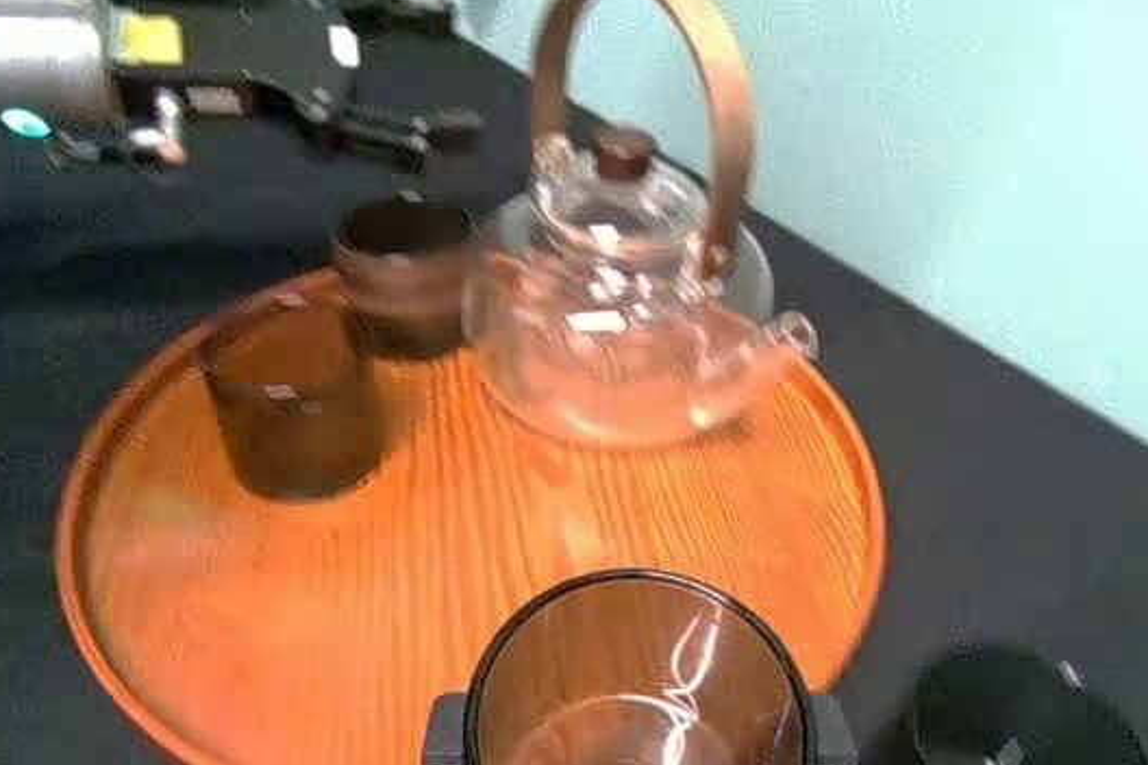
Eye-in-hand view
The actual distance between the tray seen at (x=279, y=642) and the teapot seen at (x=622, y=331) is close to 17.7 centimeters.
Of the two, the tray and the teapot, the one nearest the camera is the tray.
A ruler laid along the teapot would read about 18.9 centimeters.
